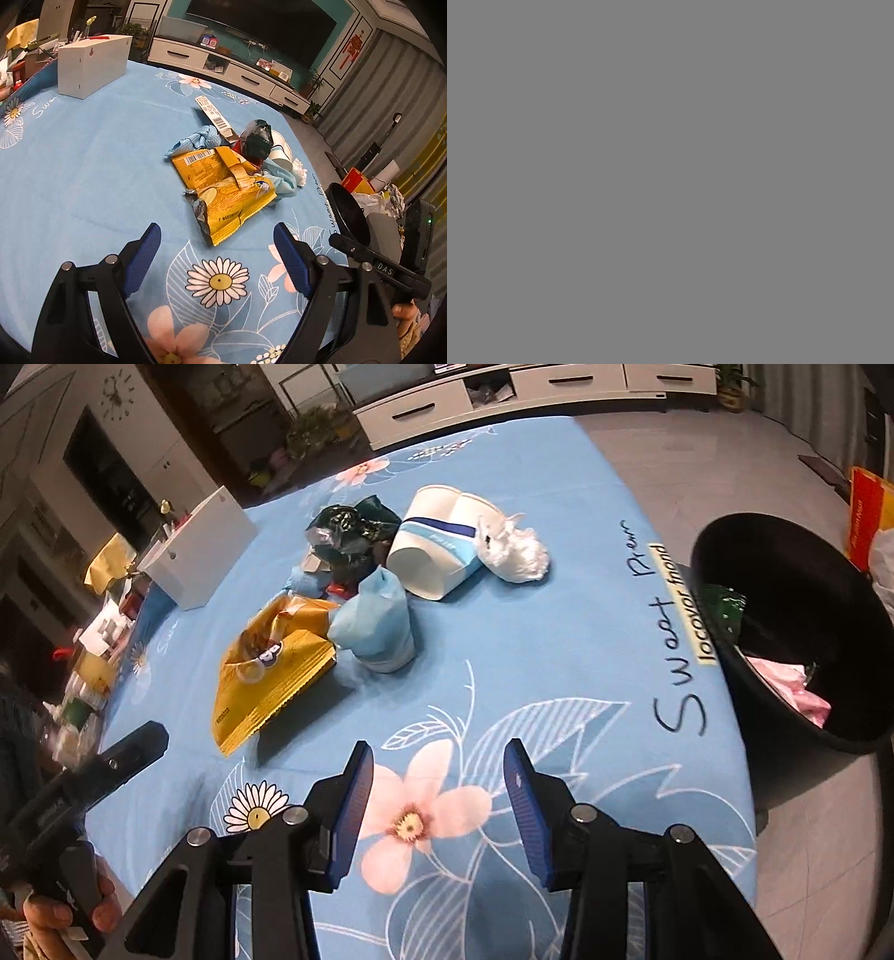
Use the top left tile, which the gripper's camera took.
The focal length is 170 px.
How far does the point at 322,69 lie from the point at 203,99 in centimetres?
248.0

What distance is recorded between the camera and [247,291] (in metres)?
0.166

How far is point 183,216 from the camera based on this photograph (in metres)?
0.198

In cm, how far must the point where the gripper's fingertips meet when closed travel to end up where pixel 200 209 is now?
5.4

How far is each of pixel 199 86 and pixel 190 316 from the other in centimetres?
52.5

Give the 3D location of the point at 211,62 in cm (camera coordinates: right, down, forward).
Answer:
(-6.2, -125.4, 153.9)

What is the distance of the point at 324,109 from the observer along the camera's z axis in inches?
86.95

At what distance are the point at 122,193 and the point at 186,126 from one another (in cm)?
18.1

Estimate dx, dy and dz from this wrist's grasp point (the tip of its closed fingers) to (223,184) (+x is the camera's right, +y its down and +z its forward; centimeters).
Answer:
(0.7, -3.0, 4.9)

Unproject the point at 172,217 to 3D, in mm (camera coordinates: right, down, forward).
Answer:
(-51, 44, 191)

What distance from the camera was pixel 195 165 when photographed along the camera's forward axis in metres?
0.221

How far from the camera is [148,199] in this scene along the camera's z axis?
0.192 metres

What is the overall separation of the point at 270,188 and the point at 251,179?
0.145 ft

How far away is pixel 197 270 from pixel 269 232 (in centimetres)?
12.1

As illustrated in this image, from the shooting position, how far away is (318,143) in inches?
78.83

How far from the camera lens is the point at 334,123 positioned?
2102 millimetres

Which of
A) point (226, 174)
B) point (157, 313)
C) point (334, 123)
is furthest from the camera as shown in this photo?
point (334, 123)

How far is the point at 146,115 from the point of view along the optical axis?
287mm

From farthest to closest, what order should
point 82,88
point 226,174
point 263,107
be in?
point 263,107
point 82,88
point 226,174

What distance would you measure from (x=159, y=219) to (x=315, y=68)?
264.6 centimetres

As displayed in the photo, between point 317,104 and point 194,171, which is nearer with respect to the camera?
point 194,171

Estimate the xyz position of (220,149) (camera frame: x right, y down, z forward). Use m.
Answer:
(0.005, -0.038, 0.216)

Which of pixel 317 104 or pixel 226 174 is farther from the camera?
pixel 317 104

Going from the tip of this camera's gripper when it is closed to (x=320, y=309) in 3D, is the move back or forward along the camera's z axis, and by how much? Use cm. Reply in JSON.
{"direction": "back", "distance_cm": 8.9}

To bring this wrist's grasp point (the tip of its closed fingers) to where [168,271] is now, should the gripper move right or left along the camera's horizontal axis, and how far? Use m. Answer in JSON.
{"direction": "left", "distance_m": 0.048}

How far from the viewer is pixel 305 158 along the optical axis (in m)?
0.441

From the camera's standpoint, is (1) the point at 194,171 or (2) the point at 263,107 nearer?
(1) the point at 194,171
